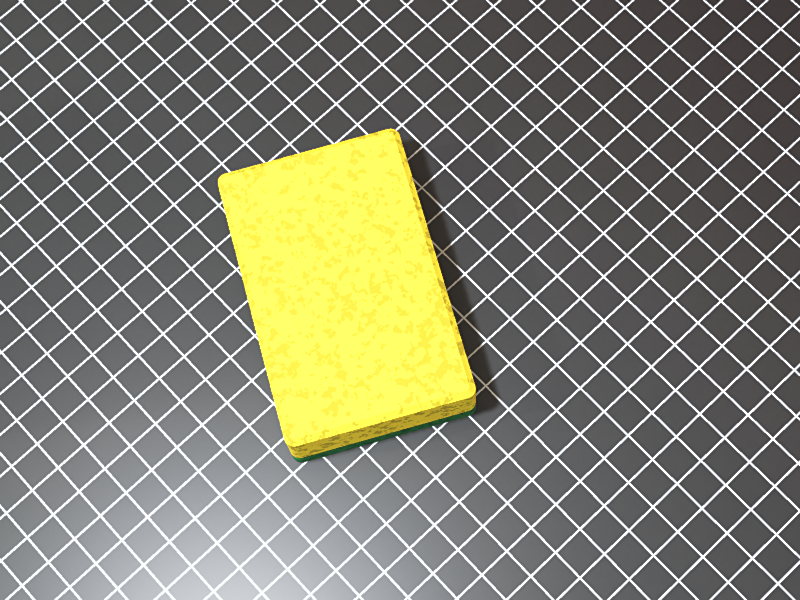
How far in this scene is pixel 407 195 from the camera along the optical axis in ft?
1.729

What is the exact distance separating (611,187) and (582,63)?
1.89 inches

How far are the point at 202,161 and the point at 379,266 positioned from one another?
0.279 feet

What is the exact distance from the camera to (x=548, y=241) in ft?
1.800

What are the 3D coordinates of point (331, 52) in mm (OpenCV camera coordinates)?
(-24, -88, 574)

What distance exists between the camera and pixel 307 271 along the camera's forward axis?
0.520m

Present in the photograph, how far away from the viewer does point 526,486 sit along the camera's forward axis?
523 millimetres

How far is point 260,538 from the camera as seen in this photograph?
0.522 meters

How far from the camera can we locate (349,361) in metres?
0.511

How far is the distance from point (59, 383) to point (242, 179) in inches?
3.65

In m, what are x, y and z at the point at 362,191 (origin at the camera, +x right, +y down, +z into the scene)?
(-0.012, -0.036, 0.528)

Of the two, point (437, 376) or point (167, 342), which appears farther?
point (167, 342)

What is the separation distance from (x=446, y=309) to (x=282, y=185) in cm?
6.9

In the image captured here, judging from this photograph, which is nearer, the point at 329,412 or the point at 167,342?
the point at 329,412

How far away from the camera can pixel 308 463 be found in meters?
0.529

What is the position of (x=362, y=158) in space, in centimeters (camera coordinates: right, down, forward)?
(-1.2, -4.7, 53.2)

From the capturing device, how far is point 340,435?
508 mm

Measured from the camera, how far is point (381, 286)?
51.8 centimetres

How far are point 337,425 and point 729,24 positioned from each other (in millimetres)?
204

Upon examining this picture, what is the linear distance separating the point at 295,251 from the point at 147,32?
0.114 m
